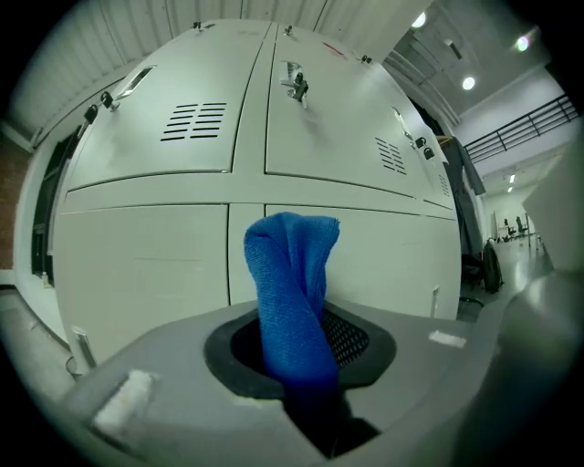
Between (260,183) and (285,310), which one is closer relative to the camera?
(285,310)

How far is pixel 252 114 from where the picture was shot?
11.2cm

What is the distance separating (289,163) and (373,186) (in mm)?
105

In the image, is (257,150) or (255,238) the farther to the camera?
(257,150)

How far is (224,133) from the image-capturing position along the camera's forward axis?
0.336 ft

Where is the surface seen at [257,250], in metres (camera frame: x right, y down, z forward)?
(-0.022, 0.011, 0.084)

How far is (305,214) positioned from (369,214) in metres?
0.08

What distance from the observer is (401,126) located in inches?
8.44

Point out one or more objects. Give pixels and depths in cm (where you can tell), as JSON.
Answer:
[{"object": "door panels", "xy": [145, 265]}, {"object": "cloth", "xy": [290, 302], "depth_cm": 6.9}]

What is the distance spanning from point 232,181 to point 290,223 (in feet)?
0.19

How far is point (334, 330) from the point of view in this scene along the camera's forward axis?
0.07 metres

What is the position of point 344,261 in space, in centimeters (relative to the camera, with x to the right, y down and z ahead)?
(4.9, 2.8, 12.4)

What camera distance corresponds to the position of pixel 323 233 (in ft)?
0.29

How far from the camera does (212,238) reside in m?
0.09

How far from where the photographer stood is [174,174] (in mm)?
87

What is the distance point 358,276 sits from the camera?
0.419 feet

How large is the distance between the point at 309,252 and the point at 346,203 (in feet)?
0.24

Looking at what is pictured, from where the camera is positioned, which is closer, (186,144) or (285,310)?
(285,310)
